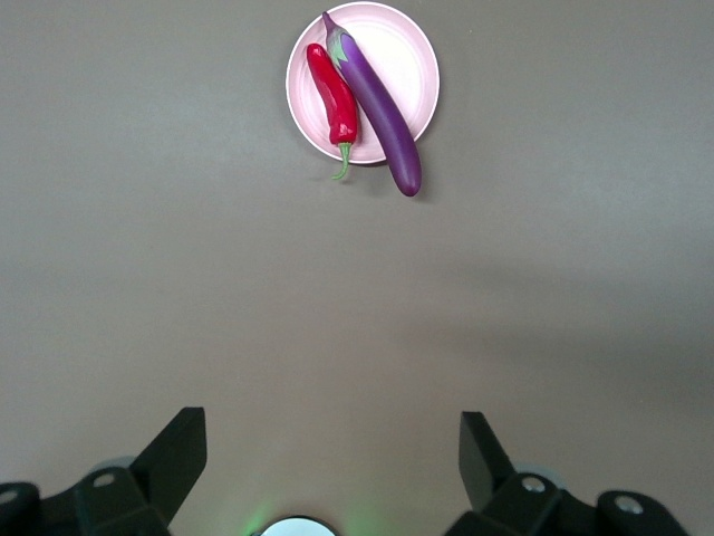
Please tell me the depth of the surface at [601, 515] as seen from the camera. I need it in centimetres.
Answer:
9.6 centimetres
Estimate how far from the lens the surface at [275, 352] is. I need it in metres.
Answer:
0.657 metres
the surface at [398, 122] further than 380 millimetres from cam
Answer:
yes
